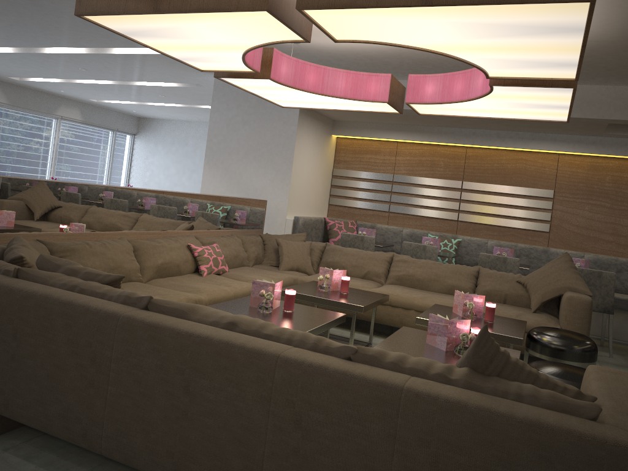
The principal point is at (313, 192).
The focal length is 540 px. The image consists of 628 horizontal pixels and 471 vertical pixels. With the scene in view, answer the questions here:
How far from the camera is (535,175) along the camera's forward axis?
6.56 m

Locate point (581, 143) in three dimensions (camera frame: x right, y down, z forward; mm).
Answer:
(3065, -561, 6207)

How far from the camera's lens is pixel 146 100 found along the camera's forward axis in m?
10.0

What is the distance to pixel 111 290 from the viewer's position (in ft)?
6.95

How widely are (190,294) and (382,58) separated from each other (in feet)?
9.74

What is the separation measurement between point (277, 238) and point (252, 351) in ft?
11.4

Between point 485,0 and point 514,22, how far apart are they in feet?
0.85

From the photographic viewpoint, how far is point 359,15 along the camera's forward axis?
233cm

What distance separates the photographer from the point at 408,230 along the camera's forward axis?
22.8ft

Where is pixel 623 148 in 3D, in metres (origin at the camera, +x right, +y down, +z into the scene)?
(3.45, -0.49, 6.04)

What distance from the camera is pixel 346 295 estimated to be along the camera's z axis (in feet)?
13.1

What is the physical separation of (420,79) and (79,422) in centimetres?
318

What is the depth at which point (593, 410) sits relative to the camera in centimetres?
141

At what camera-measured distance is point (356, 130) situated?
23.9 ft

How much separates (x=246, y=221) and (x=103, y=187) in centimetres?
201

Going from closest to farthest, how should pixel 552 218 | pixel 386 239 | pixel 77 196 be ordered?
pixel 77 196 < pixel 552 218 < pixel 386 239

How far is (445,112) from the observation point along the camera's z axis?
14.2 ft

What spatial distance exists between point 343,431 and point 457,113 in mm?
3240

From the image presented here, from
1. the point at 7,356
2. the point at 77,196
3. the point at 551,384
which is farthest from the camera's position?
the point at 77,196

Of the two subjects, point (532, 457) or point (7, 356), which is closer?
point (532, 457)

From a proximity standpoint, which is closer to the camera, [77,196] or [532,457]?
[532,457]

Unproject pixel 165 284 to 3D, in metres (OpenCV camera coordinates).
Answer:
(-1.02, 0.63, 3.71)

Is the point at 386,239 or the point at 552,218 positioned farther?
the point at 386,239
